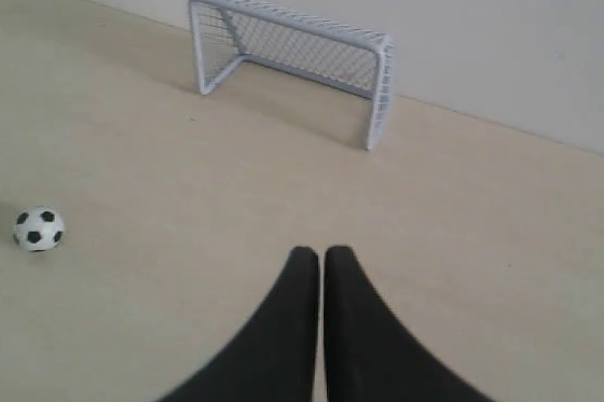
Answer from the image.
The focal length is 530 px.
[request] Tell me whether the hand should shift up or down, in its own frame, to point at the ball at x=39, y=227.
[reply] Move the gripper down.
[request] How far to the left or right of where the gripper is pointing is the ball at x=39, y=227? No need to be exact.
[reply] From here, 8 in to the left.
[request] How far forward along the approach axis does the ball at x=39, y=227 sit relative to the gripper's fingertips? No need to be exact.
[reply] 10 in along the approach axis.
